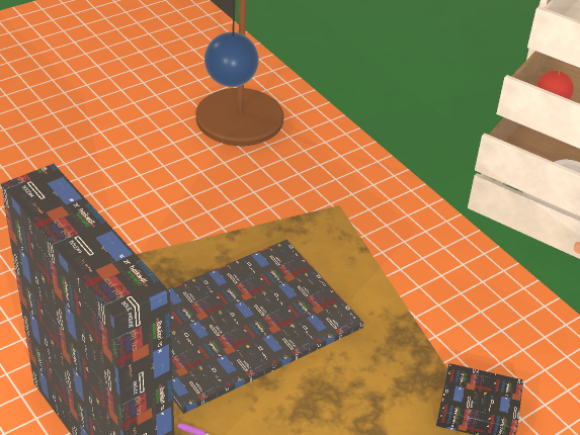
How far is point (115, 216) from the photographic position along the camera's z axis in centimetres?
145.1

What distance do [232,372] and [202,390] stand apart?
0.042 meters

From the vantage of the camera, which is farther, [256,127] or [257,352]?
[256,127]

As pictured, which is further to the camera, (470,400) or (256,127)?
(256,127)

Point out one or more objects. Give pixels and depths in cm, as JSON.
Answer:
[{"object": "ball", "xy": [231, 59], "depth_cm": 132.0}, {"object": "box", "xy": [480, 403], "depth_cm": 121.3}, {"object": "plug", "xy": [196, 432], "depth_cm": 119.2}, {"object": "book", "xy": [250, 322], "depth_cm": 131.1}]

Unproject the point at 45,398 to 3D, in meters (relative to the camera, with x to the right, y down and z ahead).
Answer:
(-0.269, 0.199, 1.222)

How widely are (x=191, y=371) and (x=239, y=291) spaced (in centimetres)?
13.7

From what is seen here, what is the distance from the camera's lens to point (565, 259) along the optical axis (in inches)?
102.50

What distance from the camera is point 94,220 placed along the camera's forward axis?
101.1cm

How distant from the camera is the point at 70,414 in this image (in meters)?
1.160

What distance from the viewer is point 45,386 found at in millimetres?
1203

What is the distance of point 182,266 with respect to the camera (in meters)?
1.388

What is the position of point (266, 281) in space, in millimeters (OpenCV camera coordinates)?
(-29, 79, 1362)

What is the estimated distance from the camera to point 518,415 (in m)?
1.203

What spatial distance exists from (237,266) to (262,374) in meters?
0.171

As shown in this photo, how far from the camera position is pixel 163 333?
0.979 meters

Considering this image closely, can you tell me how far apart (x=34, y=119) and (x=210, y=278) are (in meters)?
0.415
